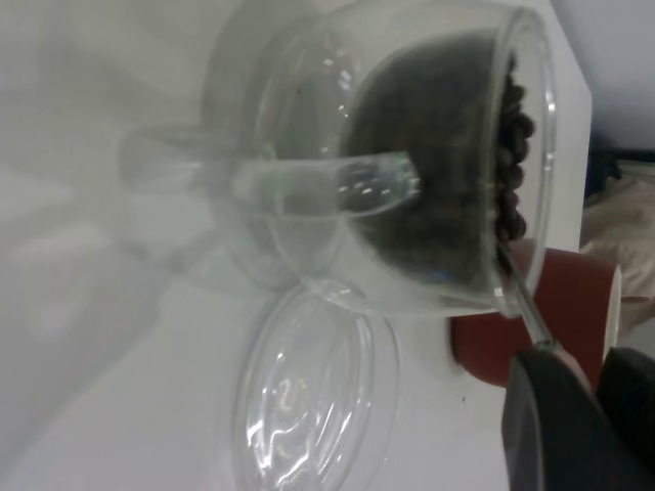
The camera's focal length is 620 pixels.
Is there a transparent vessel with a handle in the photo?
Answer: Yes, a transparent vessel with a handle is visible.
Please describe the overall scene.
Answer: A clear vessel with a handle, containing a dark material, rests on a pale surface and appears sideways in the view. A transparent round object and a red cup are nearby. Dark gripper fingers hold a thin implement that reaches toward the opening of the vessel.
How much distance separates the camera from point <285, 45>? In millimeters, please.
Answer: 215 mm from the camera.
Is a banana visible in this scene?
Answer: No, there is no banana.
